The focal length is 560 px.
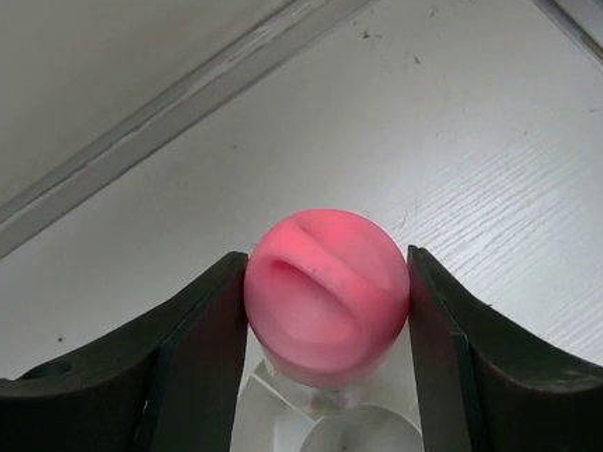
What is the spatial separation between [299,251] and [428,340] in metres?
0.04

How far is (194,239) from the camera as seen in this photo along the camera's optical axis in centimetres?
41.0

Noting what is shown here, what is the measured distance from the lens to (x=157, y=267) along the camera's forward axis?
41.3 centimetres

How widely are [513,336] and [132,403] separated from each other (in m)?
0.06

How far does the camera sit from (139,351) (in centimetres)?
8.5

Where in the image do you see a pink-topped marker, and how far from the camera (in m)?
(326,292), 0.131 m

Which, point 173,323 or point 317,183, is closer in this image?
point 173,323

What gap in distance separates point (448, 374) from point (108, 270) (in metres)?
0.37

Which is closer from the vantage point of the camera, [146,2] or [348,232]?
[348,232]

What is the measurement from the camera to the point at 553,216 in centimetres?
34.4

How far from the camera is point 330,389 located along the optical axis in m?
0.14

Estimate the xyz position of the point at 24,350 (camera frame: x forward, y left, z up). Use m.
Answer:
(0.428, 0.202, -0.090)

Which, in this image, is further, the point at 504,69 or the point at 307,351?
the point at 504,69

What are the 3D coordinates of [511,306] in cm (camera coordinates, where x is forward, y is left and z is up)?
(34.0, -13.1, -5.0)

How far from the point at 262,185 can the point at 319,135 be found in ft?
0.18

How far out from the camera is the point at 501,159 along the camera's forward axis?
1.185 feet

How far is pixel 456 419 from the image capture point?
0.08 m

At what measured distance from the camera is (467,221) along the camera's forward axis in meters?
0.36
